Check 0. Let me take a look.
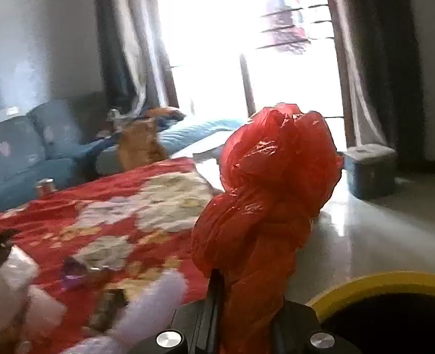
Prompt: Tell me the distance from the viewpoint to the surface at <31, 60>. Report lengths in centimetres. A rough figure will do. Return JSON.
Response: {"result_cm": 277}

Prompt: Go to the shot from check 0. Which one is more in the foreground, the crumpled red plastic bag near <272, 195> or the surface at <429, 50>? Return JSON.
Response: {"result": "crumpled red plastic bag near <272, 195>"}

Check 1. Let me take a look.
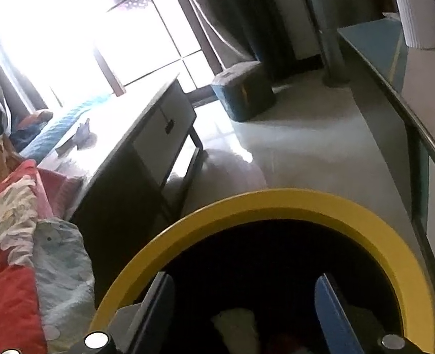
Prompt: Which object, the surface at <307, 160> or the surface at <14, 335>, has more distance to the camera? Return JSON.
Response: {"result": "surface at <307, 160>"}

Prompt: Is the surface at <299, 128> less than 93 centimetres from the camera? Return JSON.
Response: {"result": false}

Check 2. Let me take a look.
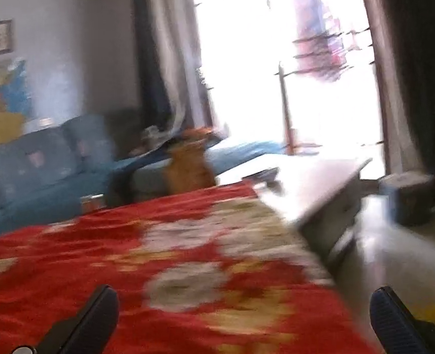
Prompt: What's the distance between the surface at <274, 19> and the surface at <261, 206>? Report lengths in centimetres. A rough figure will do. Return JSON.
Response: {"result_cm": 216}

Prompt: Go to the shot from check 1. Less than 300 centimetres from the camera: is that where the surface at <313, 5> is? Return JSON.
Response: {"result": true}

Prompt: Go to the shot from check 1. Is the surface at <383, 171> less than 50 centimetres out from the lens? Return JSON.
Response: {"result": false}

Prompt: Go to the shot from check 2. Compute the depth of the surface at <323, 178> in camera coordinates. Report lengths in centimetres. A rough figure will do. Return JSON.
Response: {"result_cm": 130}

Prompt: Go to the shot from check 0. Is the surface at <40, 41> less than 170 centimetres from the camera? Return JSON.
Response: {"result": false}

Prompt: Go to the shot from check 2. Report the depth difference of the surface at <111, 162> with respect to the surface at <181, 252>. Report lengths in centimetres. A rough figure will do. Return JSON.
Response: {"result_cm": 229}

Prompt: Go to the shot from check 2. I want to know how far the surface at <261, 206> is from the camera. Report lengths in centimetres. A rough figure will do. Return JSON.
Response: {"result_cm": 62}

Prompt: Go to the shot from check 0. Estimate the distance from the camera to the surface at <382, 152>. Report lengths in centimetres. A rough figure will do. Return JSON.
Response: {"result_cm": 158}

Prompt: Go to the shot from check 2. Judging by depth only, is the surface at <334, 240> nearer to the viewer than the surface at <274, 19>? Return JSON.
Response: {"result": true}

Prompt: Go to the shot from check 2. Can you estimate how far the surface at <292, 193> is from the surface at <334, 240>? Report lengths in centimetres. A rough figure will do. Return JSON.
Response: {"result_cm": 27}

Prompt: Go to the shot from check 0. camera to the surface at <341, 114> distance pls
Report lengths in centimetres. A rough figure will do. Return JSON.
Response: {"result_cm": 216}

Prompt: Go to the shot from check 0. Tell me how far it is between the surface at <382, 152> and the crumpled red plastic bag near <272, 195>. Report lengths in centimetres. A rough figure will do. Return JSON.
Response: {"result_cm": 173}

